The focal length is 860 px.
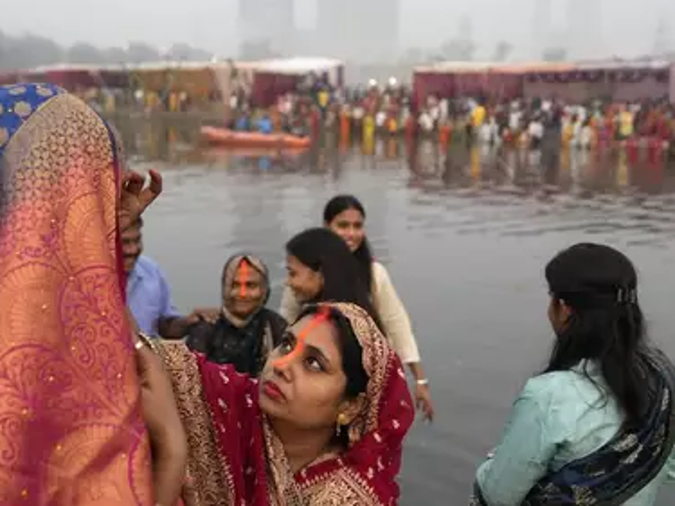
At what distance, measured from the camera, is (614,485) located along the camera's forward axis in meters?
2.20

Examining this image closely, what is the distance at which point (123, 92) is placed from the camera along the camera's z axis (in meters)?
43.9

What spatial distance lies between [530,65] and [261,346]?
3294cm

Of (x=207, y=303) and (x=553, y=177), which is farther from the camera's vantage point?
(x=553, y=177)

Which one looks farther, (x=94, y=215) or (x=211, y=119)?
(x=211, y=119)

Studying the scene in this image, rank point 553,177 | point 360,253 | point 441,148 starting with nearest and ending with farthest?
1. point 360,253
2. point 553,177
3. point 441,148

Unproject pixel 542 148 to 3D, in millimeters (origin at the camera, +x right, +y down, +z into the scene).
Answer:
(6578, -3378, 28246)

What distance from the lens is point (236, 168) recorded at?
64.4 ft

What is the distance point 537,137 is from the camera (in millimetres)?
28203

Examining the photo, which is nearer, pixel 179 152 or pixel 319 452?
pixel 319 452

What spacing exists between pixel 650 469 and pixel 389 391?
0.76m

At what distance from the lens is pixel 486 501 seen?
7.86 feet

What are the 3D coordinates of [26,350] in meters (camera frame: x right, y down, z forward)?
(-0.44, 0.14, 1.18)

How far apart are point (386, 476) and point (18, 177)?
3.48ft

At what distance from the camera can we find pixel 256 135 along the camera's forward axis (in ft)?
86.2

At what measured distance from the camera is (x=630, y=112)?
28953 mm

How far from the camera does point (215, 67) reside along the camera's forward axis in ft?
129

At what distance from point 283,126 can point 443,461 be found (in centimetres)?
2720

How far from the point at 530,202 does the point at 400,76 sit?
47668mm

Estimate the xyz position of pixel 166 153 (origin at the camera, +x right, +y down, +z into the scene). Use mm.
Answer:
(-4582, -2651, 22718)

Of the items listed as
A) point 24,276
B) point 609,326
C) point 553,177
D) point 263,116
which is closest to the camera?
point 24,276

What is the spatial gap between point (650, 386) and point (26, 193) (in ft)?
5.36

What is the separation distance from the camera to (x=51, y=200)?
1220 mm
